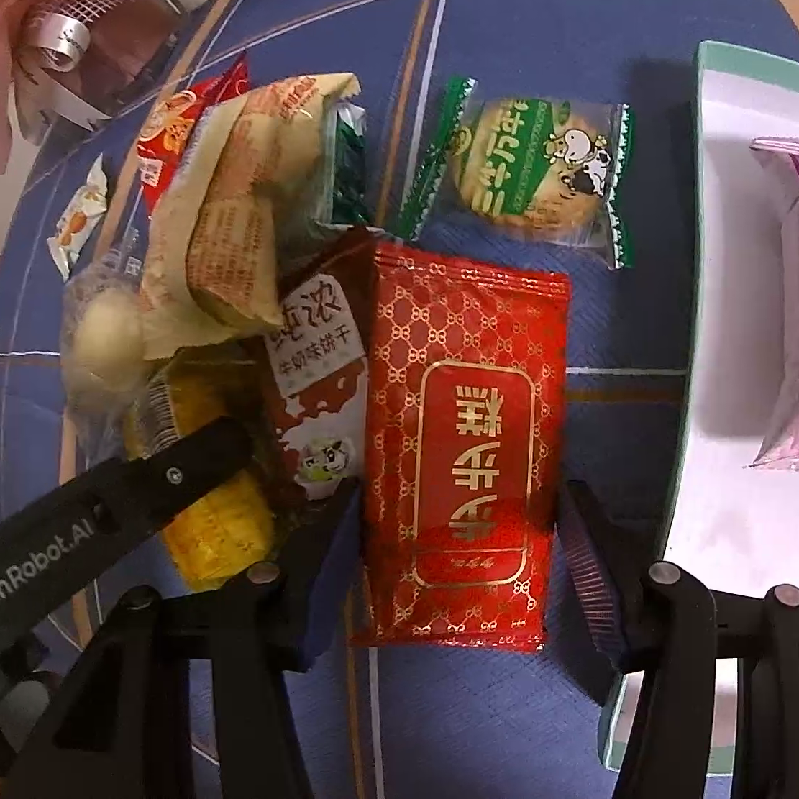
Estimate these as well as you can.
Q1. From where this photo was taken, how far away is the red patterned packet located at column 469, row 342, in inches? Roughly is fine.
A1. 5 in

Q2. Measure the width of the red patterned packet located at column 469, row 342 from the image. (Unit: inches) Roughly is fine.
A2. 2 in

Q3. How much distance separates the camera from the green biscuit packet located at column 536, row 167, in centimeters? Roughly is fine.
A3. 12 cm

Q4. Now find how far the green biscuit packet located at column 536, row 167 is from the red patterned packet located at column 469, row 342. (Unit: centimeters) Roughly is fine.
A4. 6 cm

